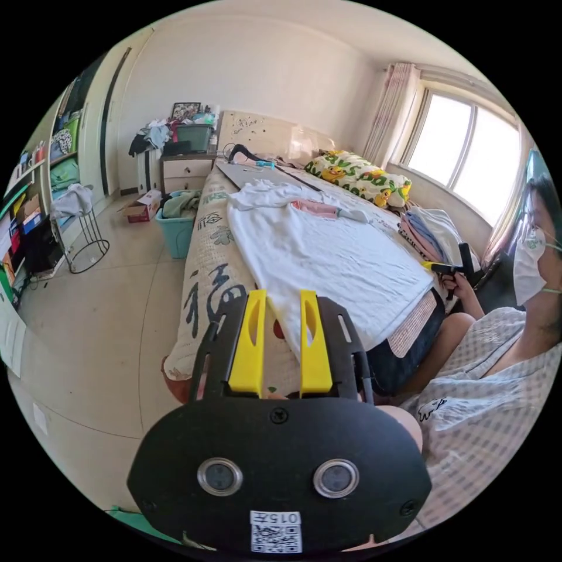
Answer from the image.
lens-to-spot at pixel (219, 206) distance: 0.43 metres.
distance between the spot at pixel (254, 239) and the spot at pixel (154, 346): 0.67 metres.
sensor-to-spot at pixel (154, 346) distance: 0.56 metres.
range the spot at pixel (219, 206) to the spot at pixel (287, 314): 0.40 metres.
